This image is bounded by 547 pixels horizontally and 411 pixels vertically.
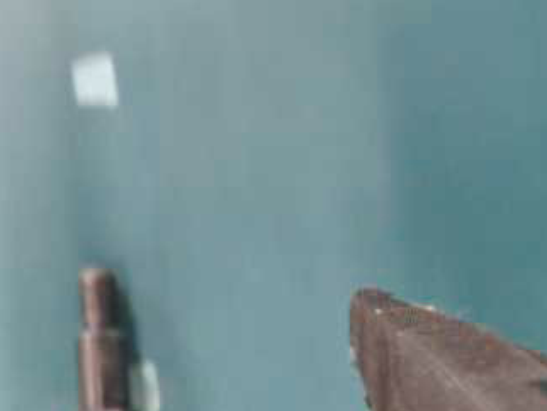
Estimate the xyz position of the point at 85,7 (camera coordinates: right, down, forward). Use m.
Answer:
(-0.055, -0.058, 0.323)

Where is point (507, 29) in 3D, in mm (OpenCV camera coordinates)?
(67, -51, 332)

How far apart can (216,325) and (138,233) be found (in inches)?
1.34

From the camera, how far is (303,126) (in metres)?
0.321

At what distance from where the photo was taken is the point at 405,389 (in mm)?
132

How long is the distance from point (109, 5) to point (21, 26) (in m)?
0.026

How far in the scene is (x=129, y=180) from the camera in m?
0.314

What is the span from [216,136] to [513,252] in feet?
0.296

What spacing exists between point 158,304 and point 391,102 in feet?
0.291

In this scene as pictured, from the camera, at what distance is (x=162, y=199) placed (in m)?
0.313

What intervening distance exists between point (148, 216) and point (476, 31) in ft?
0.359

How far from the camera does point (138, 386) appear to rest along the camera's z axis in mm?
301

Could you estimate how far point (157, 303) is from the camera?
1.006 feet

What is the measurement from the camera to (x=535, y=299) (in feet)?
1.035

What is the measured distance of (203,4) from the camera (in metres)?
0.326

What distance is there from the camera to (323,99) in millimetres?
323

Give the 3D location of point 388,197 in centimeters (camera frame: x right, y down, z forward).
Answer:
(3.2, -0.2, 31.9)

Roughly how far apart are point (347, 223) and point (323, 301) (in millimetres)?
23
